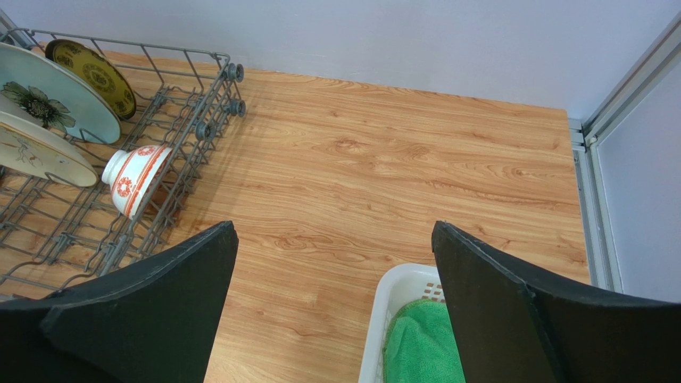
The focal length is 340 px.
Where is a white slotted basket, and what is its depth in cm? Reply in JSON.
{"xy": [410, 282], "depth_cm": 36.2}
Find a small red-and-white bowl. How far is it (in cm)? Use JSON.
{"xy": [131, 171], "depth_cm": 43.4}
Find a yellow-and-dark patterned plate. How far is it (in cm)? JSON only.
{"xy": [67, 52], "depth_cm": 55.2}
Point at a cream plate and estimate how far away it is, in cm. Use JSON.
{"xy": [36, 156], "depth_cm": 51.6}
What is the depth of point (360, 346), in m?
0.417
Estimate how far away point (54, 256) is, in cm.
48.9
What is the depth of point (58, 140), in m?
0.437
